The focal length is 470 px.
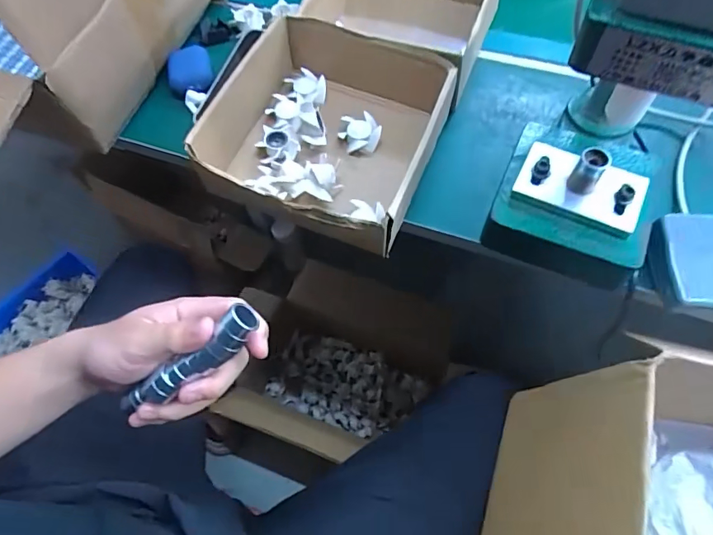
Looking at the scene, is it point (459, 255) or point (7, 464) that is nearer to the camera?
point (7, 464)

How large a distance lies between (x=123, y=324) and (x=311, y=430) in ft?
1.907

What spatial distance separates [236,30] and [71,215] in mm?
1101

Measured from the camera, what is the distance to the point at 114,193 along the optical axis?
114.1 centimetres

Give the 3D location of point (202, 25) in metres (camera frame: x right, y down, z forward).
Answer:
(-0.189, -0.297, 0.580)

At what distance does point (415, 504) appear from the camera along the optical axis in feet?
1.630

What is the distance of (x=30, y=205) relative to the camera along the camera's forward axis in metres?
1.384

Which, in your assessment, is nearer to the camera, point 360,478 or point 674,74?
point 674,74

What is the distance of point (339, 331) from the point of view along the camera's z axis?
1078mm

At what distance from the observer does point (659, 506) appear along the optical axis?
1.521ft

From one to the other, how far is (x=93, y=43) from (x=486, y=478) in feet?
1.984

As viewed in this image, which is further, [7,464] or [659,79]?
[7,464]

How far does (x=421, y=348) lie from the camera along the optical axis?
104.0 cm

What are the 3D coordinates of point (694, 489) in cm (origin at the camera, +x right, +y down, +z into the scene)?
(33.2, 21.7, 46.4)

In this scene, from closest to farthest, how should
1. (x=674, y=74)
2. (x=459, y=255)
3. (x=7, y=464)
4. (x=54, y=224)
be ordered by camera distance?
1. (x=674, y=74)
2. (x=7, y=464)
3. (x=459, y=255)
4. (x=54, y=224)

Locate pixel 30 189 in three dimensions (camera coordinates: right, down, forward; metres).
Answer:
(-0.958, -0.229, 1.391)

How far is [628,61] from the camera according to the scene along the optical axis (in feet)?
0.858

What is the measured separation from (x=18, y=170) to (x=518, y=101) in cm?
146.3

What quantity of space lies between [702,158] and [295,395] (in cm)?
86.5

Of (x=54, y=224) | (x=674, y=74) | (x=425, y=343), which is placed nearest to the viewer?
(x=674, y=74)

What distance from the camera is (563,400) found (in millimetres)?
471

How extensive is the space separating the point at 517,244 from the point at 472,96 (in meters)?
0.227

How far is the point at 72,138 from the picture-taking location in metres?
0.497
